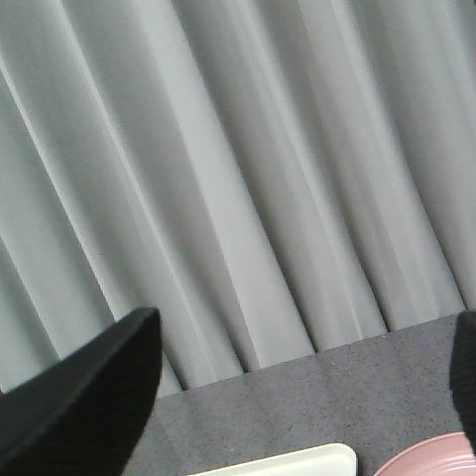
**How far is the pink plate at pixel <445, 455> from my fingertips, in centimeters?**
From the end effector fingertips to the pink plate at pixel <445, 455> it is 42.9 cm.

